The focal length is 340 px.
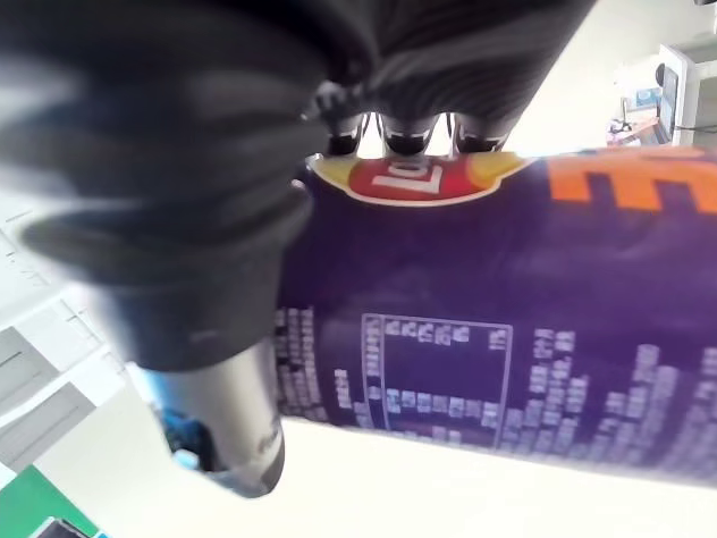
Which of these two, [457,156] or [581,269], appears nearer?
[581,269]

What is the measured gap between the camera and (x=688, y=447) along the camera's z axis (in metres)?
0.073

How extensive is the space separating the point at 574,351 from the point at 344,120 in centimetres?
7.8

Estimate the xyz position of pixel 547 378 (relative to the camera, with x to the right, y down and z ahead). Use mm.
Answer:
(40, 24, 74)

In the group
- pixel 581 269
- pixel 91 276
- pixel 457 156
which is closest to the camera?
pixel 91 276

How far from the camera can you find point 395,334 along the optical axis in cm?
7.8

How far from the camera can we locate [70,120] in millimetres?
40

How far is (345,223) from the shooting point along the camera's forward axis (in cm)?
8.6

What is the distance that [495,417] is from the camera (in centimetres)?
7.9

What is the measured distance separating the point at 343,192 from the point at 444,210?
0.026 meters

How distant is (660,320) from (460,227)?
0.043m

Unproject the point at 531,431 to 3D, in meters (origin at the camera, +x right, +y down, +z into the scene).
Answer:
(0.040, 0.038, 0.079)

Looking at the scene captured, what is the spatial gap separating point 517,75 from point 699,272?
0.053 metres

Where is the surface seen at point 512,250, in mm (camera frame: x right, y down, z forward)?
(34, -4, 76)

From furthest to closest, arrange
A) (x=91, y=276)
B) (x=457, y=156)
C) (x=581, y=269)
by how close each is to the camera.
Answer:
1. (x=457, y=156)
2. (x=581, y=269)
3. (x=91, y=276)

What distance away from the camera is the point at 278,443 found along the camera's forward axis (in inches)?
3.23

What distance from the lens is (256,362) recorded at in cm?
7.0

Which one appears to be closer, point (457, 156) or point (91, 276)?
point (91, 276)

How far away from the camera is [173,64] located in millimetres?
39

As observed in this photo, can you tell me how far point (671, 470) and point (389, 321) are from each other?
0.239 ft

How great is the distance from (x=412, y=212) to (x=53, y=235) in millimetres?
68

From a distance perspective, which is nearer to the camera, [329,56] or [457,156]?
[329,56]

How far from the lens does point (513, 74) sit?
0.226 feet
